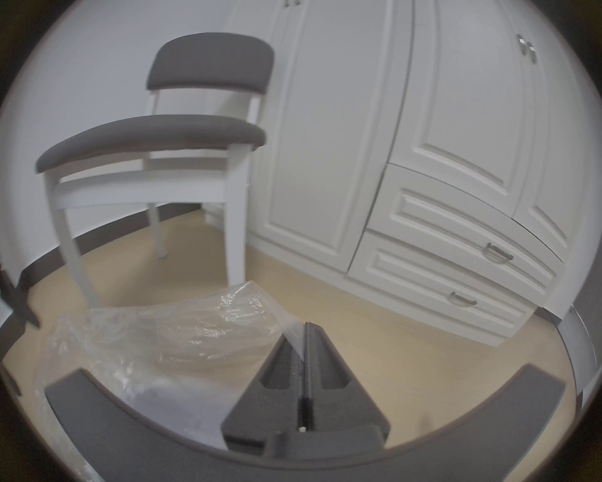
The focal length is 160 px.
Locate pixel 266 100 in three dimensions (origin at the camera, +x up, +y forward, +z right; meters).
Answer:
(0.466, 0.427, -0.115)

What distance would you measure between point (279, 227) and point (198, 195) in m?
0.438

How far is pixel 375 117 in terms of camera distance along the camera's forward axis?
32.8cm

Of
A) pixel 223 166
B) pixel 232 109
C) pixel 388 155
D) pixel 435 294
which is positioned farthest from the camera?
pixel 232 109

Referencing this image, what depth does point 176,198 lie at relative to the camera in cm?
15.8

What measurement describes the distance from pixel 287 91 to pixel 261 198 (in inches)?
14.74

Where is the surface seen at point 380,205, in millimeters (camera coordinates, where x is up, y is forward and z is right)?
(96, 399, 211)

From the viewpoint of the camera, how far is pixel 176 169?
14.5cm

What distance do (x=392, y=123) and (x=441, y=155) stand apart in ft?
0.478

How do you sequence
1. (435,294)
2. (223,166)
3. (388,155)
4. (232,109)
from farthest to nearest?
1. (232,109)
2. (435,294)
3. (388,155)
4. (223,166)

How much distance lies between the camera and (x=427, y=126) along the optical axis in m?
0.278

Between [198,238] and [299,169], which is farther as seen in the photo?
[198,238]

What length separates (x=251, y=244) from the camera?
72.0 cm

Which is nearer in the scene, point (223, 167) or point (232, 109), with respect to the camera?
point (223, 167)

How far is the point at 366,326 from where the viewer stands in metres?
0.455

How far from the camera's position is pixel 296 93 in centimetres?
38.3

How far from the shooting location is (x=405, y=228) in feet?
1.269

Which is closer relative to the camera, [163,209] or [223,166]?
[223,166]

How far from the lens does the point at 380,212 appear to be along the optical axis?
406 mm

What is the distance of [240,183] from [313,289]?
1.552ft

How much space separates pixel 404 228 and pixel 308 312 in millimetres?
366

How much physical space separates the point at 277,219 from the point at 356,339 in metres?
0.468

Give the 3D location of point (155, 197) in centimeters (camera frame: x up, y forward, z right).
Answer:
(5.1, 14.7, -17.1)
